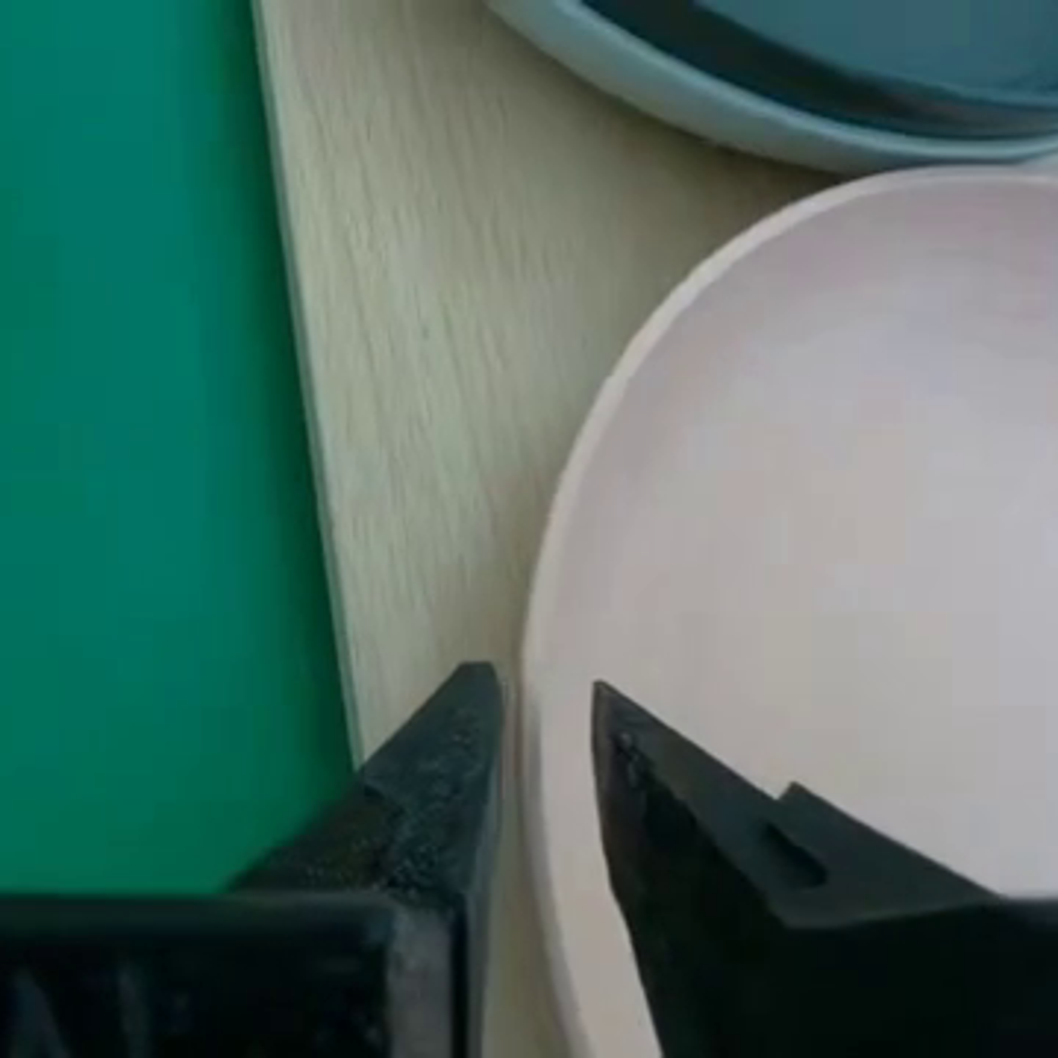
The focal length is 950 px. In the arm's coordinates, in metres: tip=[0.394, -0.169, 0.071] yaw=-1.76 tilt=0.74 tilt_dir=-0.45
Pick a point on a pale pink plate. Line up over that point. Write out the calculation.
Pale pink plate: pixel (906, 589)
Where the gripper would land: (461, 733)
Offset right in the image ≈ 0.078 m
Offset up in the image ≈ 0.026 m
Image right, in the arm's axes = (cos(yaw), sin(yaw)) = (cos(-1.76), sin(-1.76)) = (-0.188, -0.982)
Image up, in the arm's axes = (-sin(yaw), cos(yaw)) = (0.982, -0.188)
Move = offset right × image right + offset up × image up = 0.078 × (-0.188, -0.982) + 0.026 × (0.982, -0.188) = (0.011, -0.081) m
Goal = tip + move = (0.394, -0.169) + (0.011, -0.081) = (0.405, -0.250) m
Distance to move = √(0.011² + (-0.081)²) = 0.082 m
Lined up to begin with (within 0.02 m)? 0.082 ≥ 0.02, so no
